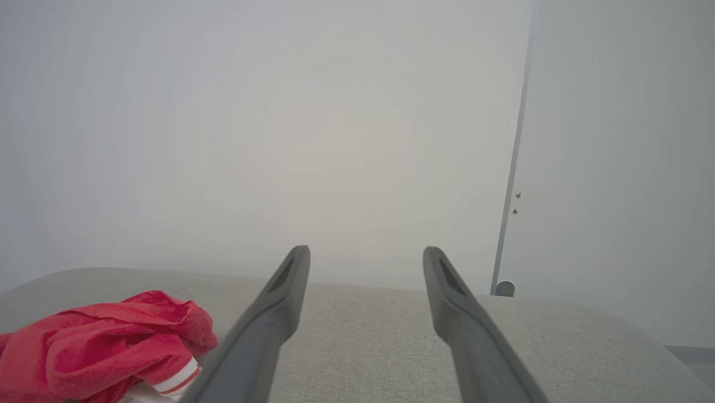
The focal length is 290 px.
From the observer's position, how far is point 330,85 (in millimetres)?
569

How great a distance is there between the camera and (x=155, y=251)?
0.733 meters

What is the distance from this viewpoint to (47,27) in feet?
1.946

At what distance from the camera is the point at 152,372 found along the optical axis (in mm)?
227

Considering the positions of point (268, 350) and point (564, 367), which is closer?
point (268, 350)

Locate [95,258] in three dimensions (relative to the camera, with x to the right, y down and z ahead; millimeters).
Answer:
(-707, 153, 765)

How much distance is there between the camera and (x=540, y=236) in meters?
0.666

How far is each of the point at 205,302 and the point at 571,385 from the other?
47.3cm

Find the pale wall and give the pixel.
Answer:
(223, 139)

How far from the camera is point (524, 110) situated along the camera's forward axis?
0.586 m

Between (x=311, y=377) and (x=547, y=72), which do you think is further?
(x=547, y=72)

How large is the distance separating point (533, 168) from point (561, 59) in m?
0.218

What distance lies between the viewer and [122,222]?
723mm

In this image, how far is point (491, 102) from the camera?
0.541 m

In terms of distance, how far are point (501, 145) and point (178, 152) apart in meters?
0.689

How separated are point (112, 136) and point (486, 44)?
32.15 inches

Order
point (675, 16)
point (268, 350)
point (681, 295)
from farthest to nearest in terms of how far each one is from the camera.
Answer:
1. point (681, 295)
2. point (675, 16)
3. point (268, 350)

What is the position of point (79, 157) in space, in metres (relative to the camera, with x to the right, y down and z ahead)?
(-0.672, -0.105, 0.684)
